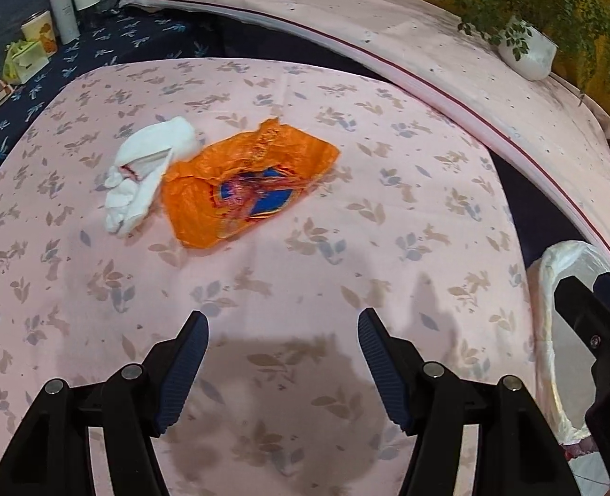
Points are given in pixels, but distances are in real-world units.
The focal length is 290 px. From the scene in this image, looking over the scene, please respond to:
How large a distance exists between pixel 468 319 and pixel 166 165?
0.901 feet

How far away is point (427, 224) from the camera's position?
24.7 centimetres

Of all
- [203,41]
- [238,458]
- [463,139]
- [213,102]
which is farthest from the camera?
[203,41]

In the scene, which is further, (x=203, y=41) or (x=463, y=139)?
(x=203, y=41)

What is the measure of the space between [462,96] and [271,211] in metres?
0.313

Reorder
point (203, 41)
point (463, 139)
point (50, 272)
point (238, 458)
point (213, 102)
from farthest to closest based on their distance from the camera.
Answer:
1. point (203, 41)
2. point (463, 139)
3. point (213, 102)
4. point (50, 272)
5. point (238, 458)

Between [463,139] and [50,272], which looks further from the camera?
[463,139]

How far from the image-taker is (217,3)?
39.6 centimetres

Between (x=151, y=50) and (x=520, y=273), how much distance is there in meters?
0.714

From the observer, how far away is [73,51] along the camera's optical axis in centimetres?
40.1

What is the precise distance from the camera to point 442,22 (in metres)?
0.514

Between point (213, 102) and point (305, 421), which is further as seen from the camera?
point (213, 102)

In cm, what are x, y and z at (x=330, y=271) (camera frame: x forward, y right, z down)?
(21.5, 1.9, 1.7)

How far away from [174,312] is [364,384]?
0.141 metres

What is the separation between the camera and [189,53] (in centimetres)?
53.6

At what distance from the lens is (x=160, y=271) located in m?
0.196

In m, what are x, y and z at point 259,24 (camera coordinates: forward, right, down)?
(0.386, -0.070, -0.386)

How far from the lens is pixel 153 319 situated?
0.592 ft

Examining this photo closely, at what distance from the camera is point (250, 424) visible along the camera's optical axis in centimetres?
15.9

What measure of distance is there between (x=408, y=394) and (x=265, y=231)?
0.172 meters

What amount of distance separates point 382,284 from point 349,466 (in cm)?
13.7

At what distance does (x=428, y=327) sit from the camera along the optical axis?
20.4 centimetres

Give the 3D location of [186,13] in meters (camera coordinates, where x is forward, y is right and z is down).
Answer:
(0.485, -0.275, -0.568)
